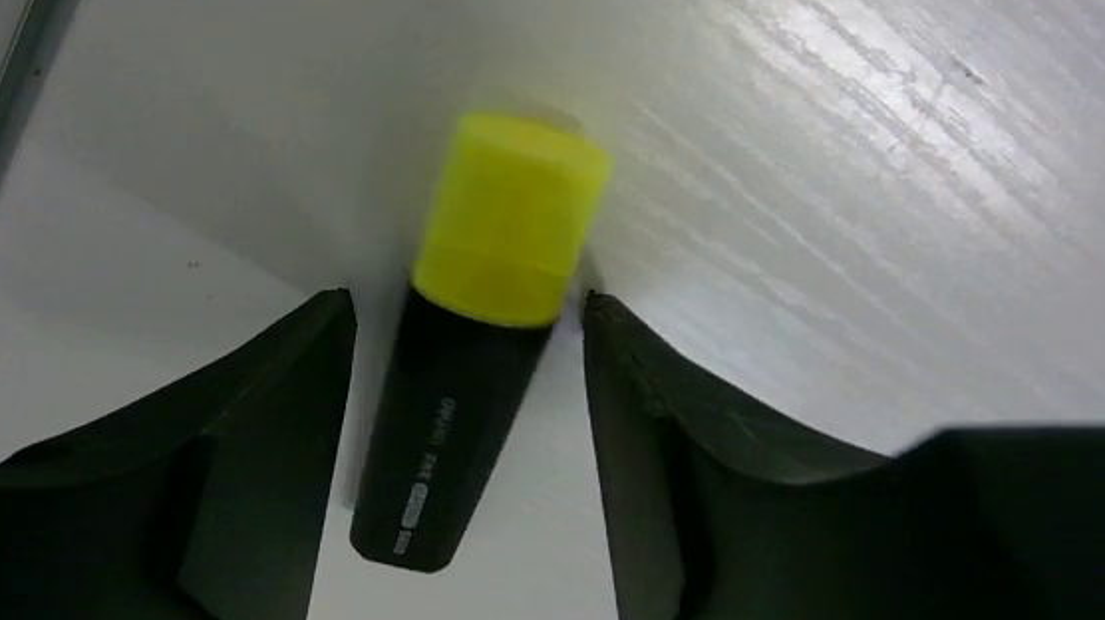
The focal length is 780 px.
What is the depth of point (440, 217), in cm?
13.5
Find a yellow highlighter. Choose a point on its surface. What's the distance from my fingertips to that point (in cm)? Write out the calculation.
Where the fingertips would meet: pixel (461, 310), depth ≈ 14.9 cm
Yellow highlighter: pixel (521, 181), depth ≈ 12.6 cm
Forward = object depth − fingertip depth = 12.6 − 14.9 = -2.3 cm
Right of the fingertips ≈ 1.1 cm
Down from the fingertips ≈ -2.4 cm
Straight-line distance = √(forward² + right² + down²) = √((-2.3)² + 1.1² + (-2.4)²) = 3.5 cm
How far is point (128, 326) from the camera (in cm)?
16.0
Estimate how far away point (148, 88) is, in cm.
13.7
